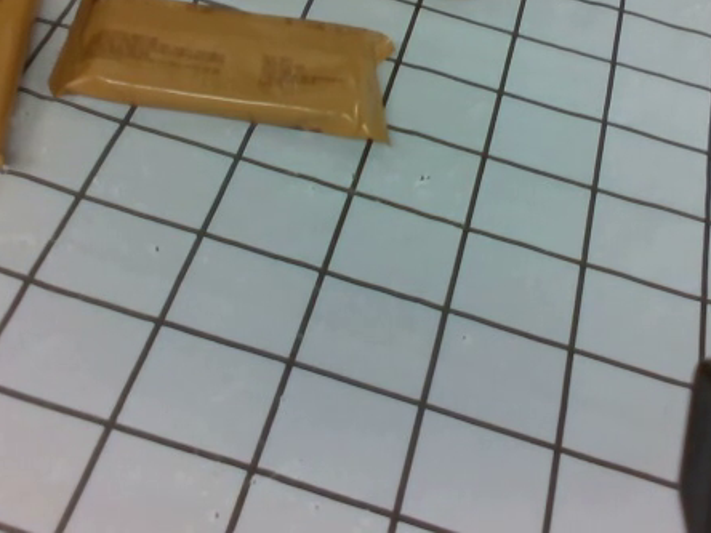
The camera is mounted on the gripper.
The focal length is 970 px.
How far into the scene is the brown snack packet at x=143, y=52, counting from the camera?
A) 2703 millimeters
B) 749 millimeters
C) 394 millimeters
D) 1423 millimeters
C)

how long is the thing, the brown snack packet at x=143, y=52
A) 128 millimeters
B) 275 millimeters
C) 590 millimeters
A)

